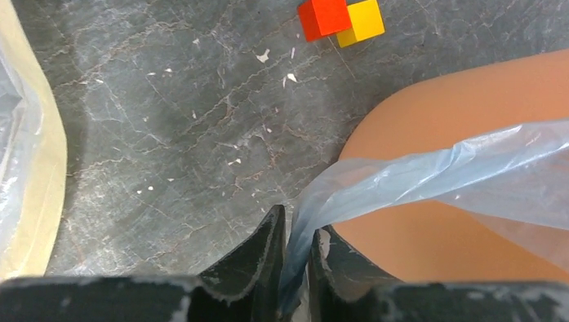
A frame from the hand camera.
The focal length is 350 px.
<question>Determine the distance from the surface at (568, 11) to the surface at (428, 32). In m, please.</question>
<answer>0.189 metres.</answer>
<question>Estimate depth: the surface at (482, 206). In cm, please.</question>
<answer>13.1 centimetres.</answer>
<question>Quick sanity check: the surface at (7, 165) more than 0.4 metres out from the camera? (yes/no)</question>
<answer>No.</answer>
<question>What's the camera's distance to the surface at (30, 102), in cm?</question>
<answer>19.7 centimetres.</answer>
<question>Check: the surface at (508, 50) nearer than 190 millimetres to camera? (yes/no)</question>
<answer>No.</answer>
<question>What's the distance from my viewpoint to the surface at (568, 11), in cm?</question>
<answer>35.7 centimetres.</answer>
